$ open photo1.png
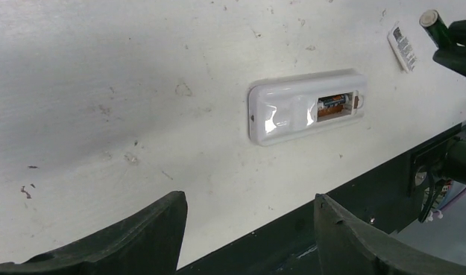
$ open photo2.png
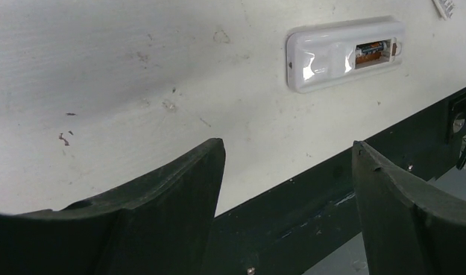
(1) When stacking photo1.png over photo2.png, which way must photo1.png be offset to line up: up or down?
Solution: up
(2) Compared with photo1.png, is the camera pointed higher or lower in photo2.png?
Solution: lower
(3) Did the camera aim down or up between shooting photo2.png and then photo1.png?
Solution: up
